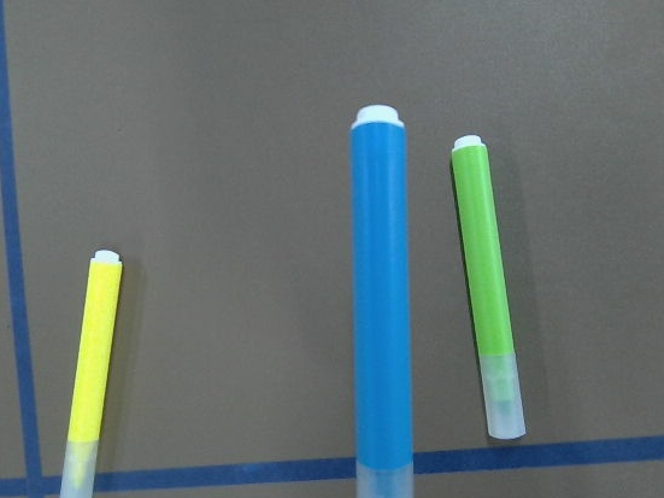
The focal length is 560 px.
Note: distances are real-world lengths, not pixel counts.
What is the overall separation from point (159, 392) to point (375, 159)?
202mm

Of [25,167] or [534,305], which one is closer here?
[534,305]

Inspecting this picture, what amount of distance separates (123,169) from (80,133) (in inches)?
1.42

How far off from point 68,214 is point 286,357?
14.9cm

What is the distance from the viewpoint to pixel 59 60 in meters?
0.321

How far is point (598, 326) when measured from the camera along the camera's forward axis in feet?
0.789

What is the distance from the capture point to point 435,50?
0.267m

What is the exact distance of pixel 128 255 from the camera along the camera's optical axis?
0.301 meters

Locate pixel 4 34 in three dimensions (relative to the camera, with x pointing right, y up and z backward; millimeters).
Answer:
(-195, 128, -332)

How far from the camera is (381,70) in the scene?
274 millimetres

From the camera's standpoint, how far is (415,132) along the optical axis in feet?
0.875

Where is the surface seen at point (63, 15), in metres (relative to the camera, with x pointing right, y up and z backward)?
(-0.155, 0.135, -0.323)

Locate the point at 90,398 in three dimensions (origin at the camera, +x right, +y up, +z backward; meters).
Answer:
(-0.124, -0.077, -0.287)

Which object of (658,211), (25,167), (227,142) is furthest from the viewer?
(25,167)

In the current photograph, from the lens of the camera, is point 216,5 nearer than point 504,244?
No

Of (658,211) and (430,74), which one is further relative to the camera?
(430,74)

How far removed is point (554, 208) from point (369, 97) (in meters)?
0.102

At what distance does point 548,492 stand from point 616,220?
0.123m

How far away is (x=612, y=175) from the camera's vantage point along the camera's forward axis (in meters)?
0.244

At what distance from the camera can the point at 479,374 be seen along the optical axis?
251 mm

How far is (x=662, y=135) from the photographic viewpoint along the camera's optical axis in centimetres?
24.0

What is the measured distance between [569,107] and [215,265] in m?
0.187

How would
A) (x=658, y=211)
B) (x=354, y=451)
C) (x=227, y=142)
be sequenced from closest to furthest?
(x=658, y=211), (x=354, y=451), (x=227, y=142)
